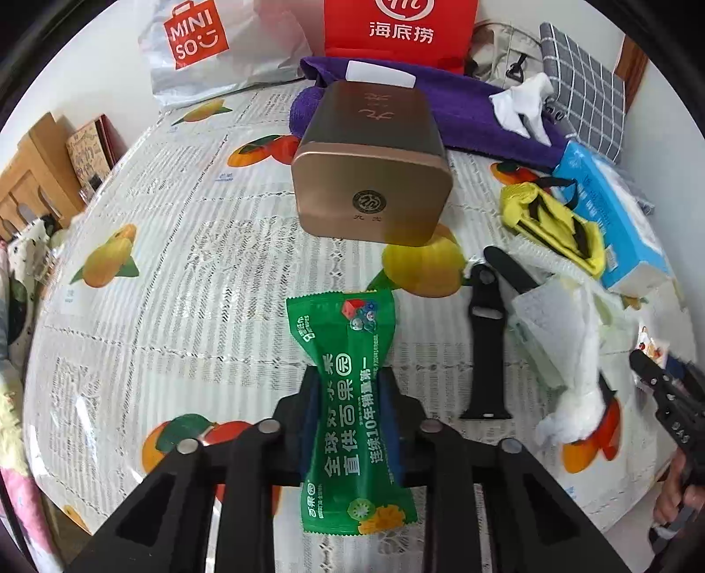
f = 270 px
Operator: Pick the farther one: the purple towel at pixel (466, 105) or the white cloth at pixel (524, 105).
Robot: the purple towel
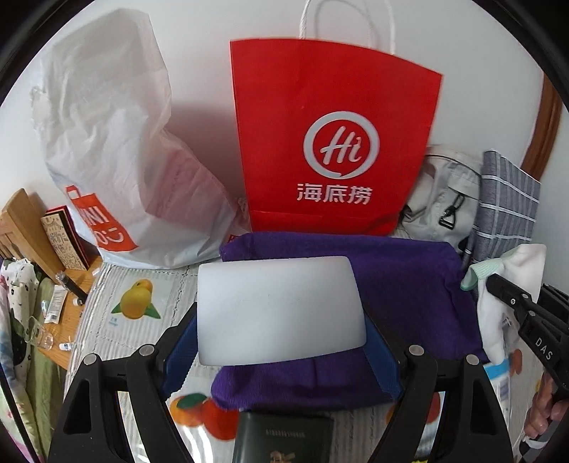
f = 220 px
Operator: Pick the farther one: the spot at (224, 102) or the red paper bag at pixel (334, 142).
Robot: the spot at (224, 102)
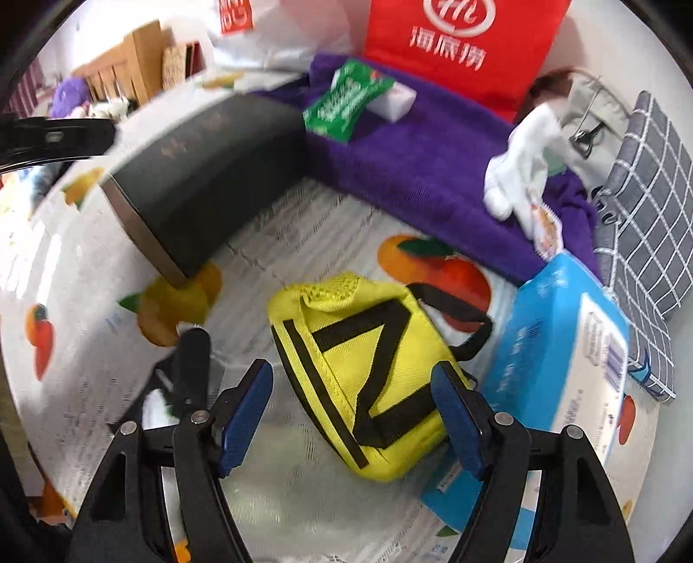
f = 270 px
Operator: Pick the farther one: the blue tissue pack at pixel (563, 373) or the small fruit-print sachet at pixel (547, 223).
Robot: the small fruit-print sachet
